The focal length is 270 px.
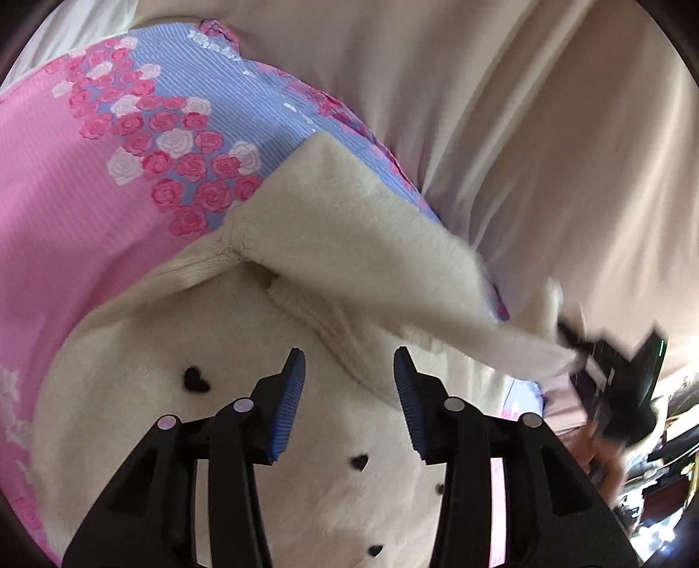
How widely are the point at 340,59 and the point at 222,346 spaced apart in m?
0.424

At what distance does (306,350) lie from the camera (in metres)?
0.202

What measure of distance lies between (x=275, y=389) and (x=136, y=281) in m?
0.125

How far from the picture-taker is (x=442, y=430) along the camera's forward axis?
0.223 ft

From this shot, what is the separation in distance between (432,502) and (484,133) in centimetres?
50.3

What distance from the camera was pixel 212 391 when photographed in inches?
5.72

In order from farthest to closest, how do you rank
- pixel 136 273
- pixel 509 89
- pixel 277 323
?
pixel 509 89, pixel 277 323, pixel 136 273

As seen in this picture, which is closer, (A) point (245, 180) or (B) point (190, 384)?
(B) point (190, 384)

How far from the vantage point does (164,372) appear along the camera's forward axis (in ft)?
0.419

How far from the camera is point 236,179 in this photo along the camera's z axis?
0.672 ft

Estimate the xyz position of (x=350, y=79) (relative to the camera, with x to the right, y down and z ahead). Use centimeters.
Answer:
(0.4, -33.0, 33.8)

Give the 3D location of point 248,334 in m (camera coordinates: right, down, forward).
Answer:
(-0.069, 0.034, 0.176)

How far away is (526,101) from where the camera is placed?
0.238m

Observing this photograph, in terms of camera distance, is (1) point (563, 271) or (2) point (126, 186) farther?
(1) point (563, 271)

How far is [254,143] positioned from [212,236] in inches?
4.80

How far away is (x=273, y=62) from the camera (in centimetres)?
33.0

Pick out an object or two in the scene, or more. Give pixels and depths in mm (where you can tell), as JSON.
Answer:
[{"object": "cream sweater", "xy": [251, 320], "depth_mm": 180}, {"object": "floral bedsheet", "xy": [65, 197]}]

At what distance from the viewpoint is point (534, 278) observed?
16.35 inches
